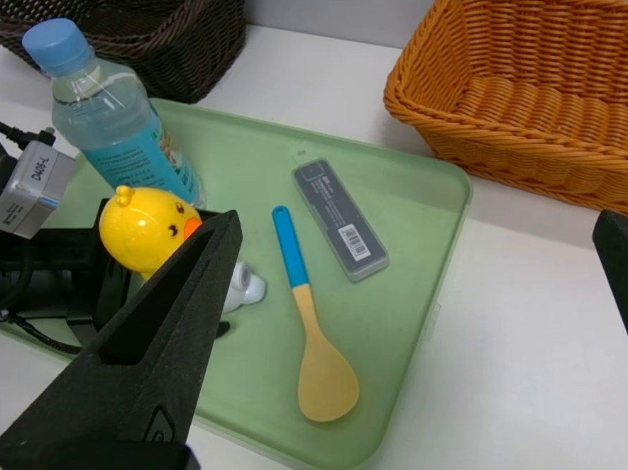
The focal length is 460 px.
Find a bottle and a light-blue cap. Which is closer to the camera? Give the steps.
Bottle: pixel (106, 120), depth ≈ 30.5 cm
Light-blue cap: pixel (55, 44), depth ≈ 27.0 cm
Compare the depths: 27.0 < 30.5
Answer: light-blue cap
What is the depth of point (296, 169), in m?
0.412
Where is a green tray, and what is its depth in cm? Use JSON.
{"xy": [409, 189], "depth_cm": 40.7}
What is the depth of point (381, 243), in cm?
36.1
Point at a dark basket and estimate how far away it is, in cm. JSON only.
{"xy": [165, 30], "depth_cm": 40.2}
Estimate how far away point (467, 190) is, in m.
0.392
